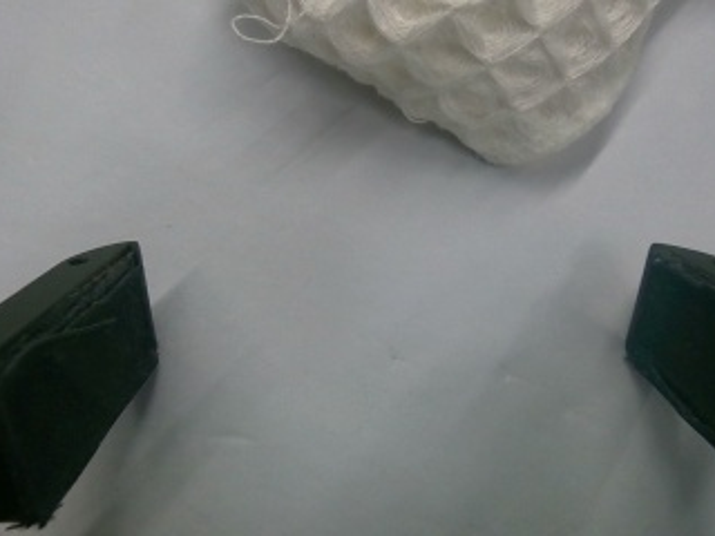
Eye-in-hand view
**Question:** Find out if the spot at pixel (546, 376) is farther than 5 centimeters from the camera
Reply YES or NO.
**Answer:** YES

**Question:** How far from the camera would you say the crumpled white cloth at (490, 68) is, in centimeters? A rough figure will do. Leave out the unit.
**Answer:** 9

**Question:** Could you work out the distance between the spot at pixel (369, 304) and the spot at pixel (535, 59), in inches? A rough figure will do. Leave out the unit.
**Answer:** 2

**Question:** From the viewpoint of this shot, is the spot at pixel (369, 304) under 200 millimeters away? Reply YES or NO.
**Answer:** YES

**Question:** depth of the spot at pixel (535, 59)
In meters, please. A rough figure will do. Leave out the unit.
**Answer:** 0.09

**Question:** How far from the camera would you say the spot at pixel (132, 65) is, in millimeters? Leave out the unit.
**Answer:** 123

